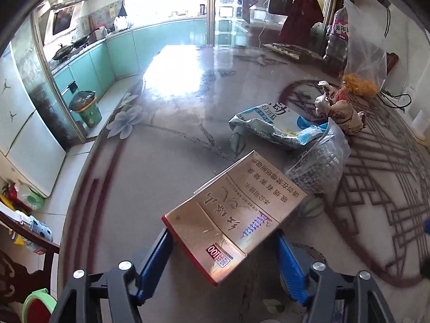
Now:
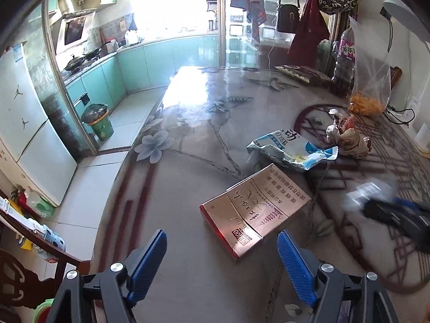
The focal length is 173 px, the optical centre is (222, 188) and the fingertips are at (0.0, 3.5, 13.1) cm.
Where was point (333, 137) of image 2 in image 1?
[323, 109]
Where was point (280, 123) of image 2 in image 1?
[265, 96]
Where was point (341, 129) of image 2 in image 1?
[332, 101]
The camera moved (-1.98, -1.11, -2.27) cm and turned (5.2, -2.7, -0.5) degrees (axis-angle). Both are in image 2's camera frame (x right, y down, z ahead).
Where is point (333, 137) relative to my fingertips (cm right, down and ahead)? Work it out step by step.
In image 1: (323, 109)
Lens distortion: too large to triangulate
Depth ≈ 20.1 cm
Right of the camera ≈ 15.7 cm
Down from the camera ≈ -7.2 cm
Offset = (right, down, depth) − fingertips = (15.7, -7.2, 20.1) − (0.0, 3.5, 13.1) = (15.7, -10.7, 7.0) cm
Between the fingers? no
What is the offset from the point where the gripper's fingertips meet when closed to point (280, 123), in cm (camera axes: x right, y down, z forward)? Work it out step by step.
In image 1: (265, 96)
Lens distortion: too large to triangulate
Depth ≈ 25.3 cm
Right of the camera ≈ 9.2 cm
Down from the camera ≈ -10.4 cm
Offset = (right, down, depth) − fingertips = (9.2, -10.4, 25.3) − (0.0, 3.5, 13.1) = (9.2, -13.9, 12.2) cm
Between the fingers? no
